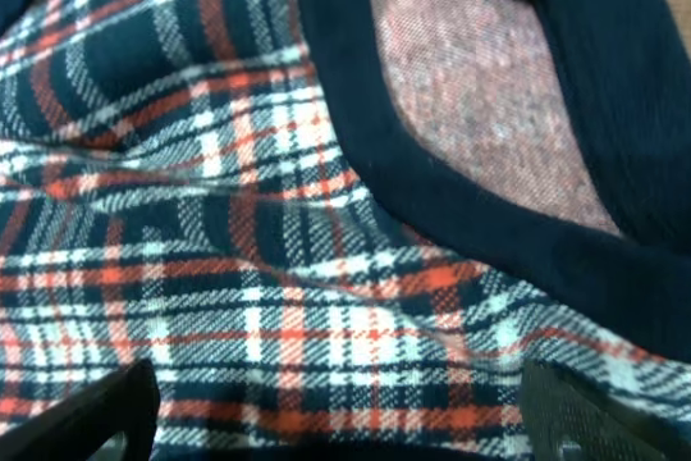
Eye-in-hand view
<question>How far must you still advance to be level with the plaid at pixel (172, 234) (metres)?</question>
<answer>roughly 0.031 m</answer>
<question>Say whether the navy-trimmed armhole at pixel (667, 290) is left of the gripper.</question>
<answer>no</answer>
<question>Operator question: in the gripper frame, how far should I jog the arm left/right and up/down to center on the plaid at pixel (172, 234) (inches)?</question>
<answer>left: 1.9 in and up: 0.9 in</answer>
